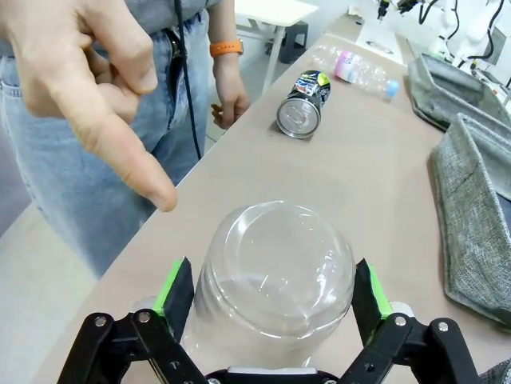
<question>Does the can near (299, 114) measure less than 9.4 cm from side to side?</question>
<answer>yes</answer>
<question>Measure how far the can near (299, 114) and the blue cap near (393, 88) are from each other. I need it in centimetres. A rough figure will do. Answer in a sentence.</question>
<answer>As the crow flies, the can near (299, 114) to the blue cap near (393, 88) is 26 cm.</answer>
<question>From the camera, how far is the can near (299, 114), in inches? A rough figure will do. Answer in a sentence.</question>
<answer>From where the picture was taken, the can near (299, 114) is about 13 in away.</answer>
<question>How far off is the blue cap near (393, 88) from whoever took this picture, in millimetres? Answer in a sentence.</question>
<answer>Along the camera's viewing axis, the blue cap near (393, 88) is 461 mm out.</answer>
